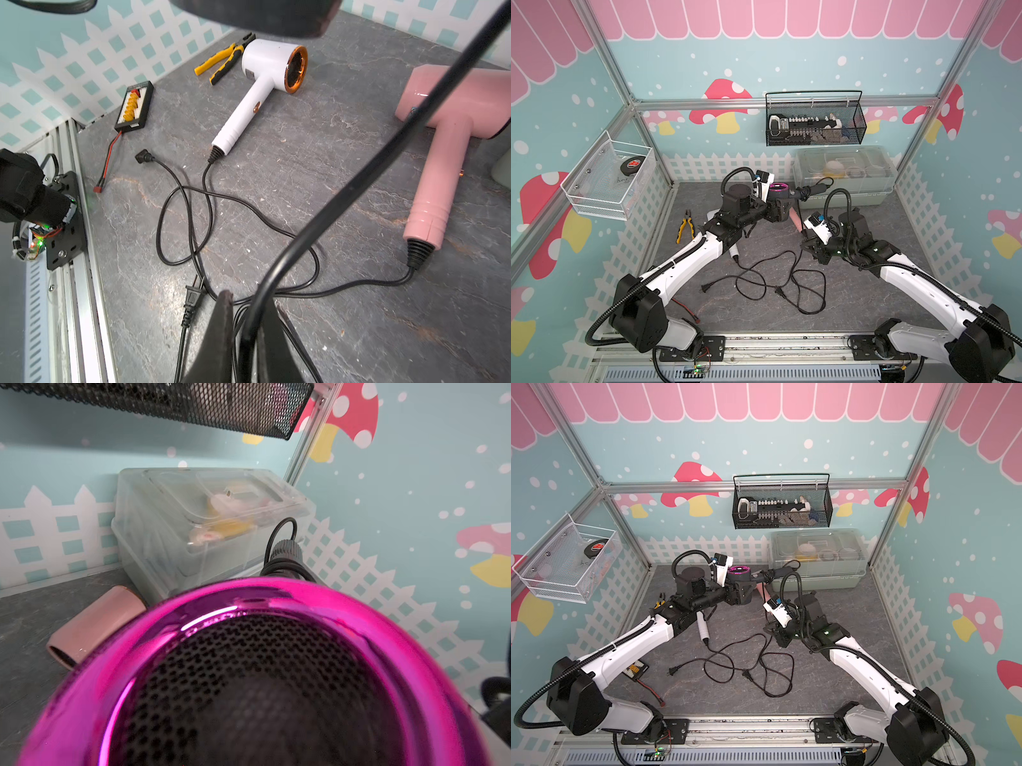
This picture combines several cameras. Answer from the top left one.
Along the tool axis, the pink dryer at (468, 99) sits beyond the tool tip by 21.8cm.
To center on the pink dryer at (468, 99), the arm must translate right.
